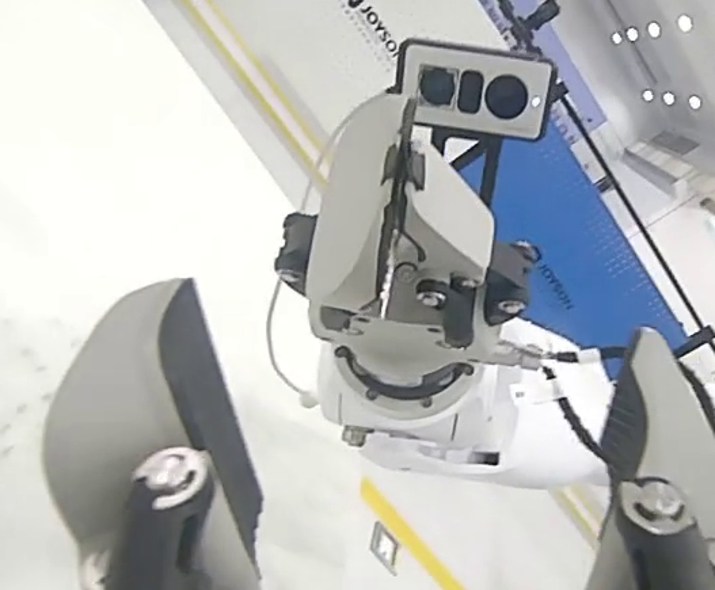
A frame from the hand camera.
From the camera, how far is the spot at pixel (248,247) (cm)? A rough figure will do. 60 cm.
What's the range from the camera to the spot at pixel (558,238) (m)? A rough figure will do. 3.15 m.
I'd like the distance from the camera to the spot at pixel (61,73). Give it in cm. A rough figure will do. 49 cm.
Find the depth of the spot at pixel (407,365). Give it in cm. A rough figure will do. 26 cm.
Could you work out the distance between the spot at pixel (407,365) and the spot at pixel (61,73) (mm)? 377 mm.
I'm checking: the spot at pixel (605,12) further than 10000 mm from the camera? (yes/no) No.
